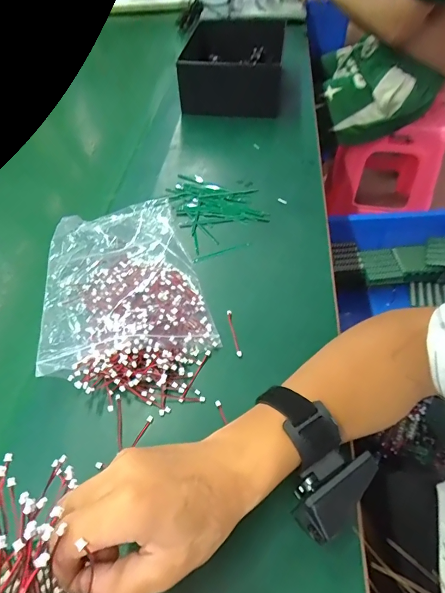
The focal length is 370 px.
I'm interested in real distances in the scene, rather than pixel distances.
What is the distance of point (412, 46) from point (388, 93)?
0.37 meters

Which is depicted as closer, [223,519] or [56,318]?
[223,519]

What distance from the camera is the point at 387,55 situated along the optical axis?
1068 millimetres

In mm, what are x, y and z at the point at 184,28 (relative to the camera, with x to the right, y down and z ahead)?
(-105, -742, 1036)

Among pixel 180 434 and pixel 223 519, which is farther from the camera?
pixel 180 434

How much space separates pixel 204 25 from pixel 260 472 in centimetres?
83.9

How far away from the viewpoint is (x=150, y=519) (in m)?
0.20

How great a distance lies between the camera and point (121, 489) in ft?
0.66

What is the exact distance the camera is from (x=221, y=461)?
23.7 centimetres

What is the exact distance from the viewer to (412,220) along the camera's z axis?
87.6 centimetres

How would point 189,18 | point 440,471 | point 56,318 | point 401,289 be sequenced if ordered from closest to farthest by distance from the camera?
point 56,318 < point 440,471 < point 401,289 < point 189,18

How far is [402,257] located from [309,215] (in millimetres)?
480

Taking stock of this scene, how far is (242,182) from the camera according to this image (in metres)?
0.56

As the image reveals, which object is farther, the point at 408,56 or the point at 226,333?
the point at 408,56

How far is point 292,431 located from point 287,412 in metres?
0.01

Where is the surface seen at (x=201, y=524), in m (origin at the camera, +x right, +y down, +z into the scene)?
(-0.012, 0.130, 0.213)

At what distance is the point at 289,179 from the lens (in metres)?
0.56

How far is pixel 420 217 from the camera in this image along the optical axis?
0.87m

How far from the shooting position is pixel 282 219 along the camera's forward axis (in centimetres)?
50.3

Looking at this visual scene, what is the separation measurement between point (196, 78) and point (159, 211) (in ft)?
1.01

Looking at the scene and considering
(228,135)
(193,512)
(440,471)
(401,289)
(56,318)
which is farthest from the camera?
(401,289)

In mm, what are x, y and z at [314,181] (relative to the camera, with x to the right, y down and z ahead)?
(133, -167, 545)

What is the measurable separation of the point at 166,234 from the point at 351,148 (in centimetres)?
93.9
